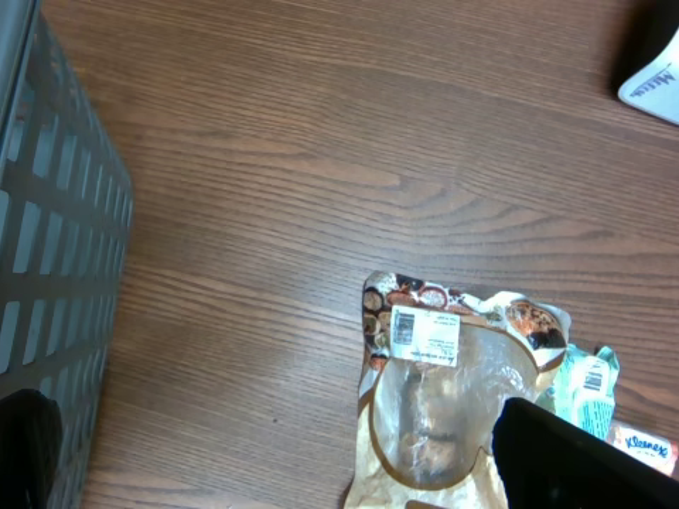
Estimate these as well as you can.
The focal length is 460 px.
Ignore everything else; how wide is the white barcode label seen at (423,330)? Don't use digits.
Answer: Forty-eight millimetres
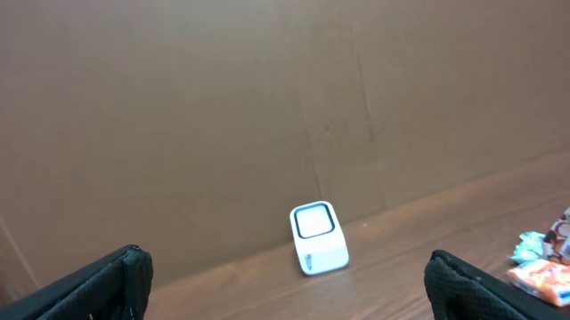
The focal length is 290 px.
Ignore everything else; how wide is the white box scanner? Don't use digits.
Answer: Eighty-seven millimetres
